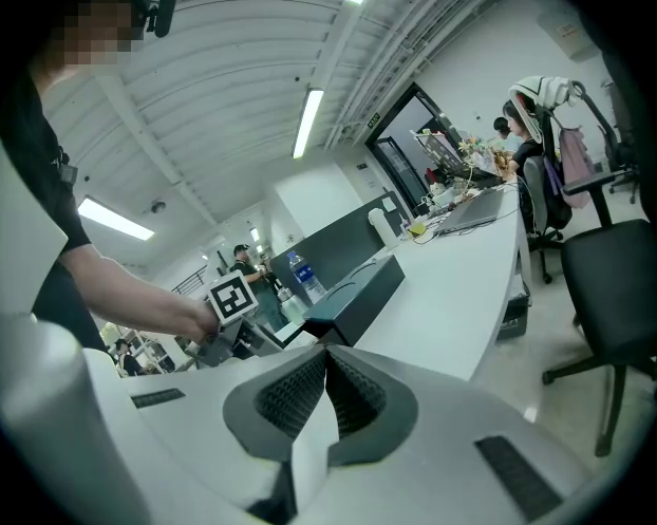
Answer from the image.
What's the depth of the point at [426, 394] in this frame? Report lengths in meters. Number only.
0.04
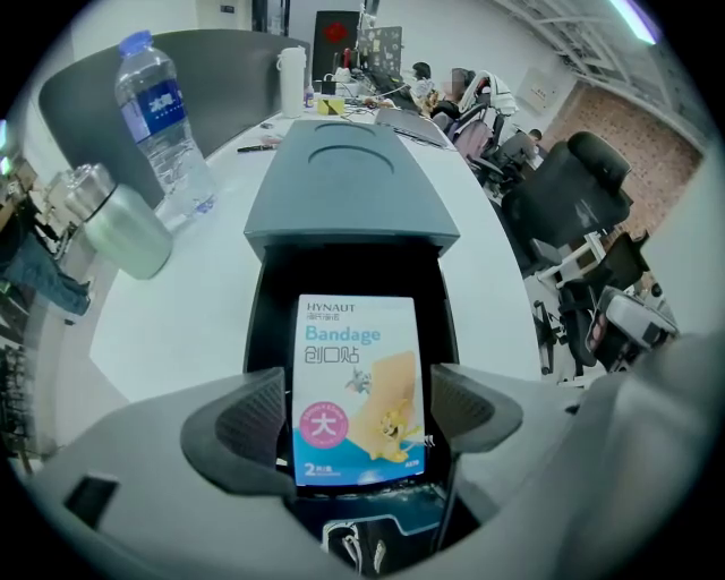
What's the depth of the point at [461, 201] in this frame? Report lengths in meters. Number only.
0.27
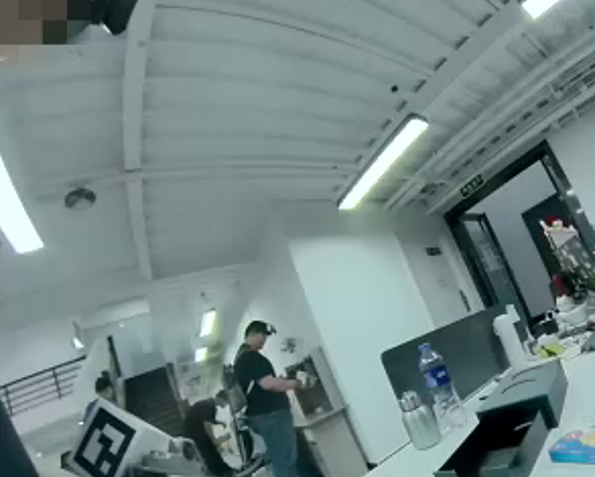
What's the depth of the point at [364, 262] in this frame? Report lengths in meters. Number only.
3.35
